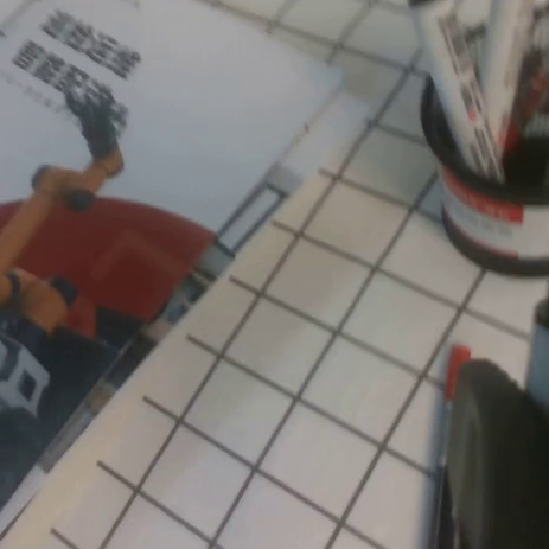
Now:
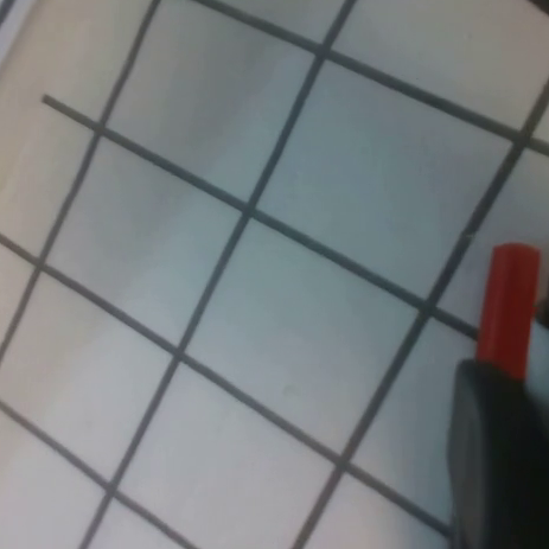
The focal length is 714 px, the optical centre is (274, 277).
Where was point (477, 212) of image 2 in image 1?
[444, 334]
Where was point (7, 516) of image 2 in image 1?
[186, 495]
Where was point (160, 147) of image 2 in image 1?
[291, 302]
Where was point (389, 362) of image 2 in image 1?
[405, 400]
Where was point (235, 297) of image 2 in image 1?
[328, 372]
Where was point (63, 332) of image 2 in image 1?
[230, 392]
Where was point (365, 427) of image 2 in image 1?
[394, 431]
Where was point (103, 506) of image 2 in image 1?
[248, 483]
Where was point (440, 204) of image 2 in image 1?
[428, 330]
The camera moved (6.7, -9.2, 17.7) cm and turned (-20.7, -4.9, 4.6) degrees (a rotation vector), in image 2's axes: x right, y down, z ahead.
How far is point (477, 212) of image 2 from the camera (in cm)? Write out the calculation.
Same point in image 1: (444, 334)
Lens distortion: small
Corrected for the turn = (444, 334) rotated by (20.7, 4.9, -4.6) degrees = (513, 51)
Shift in y = 51 - 212 = -161 px
Pixels from centre = 51 - 277 = -226 px
Depth = (focal length * move down - pixels from centre * move ahead) / shift = (714 * (-9.2) - (-226) * 17.7) / (-161) = (-6568.8 - (-4000.2)) / (-161) = -2568.6 / (-161) = 16.0 cm
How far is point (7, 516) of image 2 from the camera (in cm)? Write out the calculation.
Same point in image 1: (186, 495)
Lens distortion: small
Corrected for the turn = (186, 495) rotated by (20.7, 4.9, -4.6) degrees = (257, 234)
Shift in y = 234 - 516 = -282 px
Pixels from centre = 234 - 277 = -43 px
Depth = (focal length * move down - pixels from centre * move ahead) / shift = (714 * (-9.2) - (-43) * 17.7) / (-282) = (-6568.8 - (-761.1)) / (-282) = -5807.7 / (-282) = 20.6 cm
